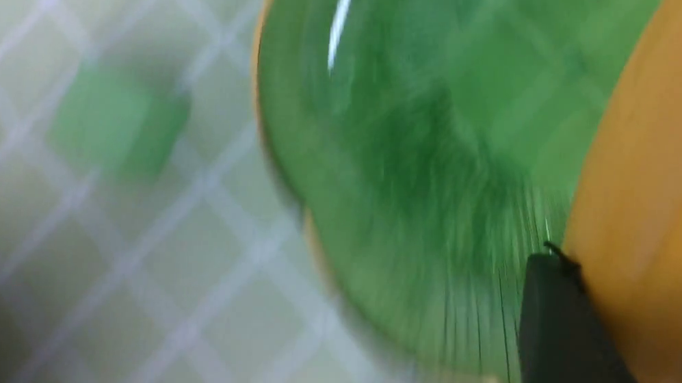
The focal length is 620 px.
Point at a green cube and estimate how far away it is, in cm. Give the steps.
Location: (118, 122)
Endpoints: (101, 169), (136, 80)
Size in the image = sqrt((136 - 101)**2 + (169 - 80)**2) = 96 px
Real size ~ 3.9 cm
Depth = focal length * real size / size in the image = 620 * 3.9 / 96 = 25.2 cm
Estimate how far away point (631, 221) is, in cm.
8.6
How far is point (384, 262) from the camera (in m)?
0.238
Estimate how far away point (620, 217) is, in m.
0.087
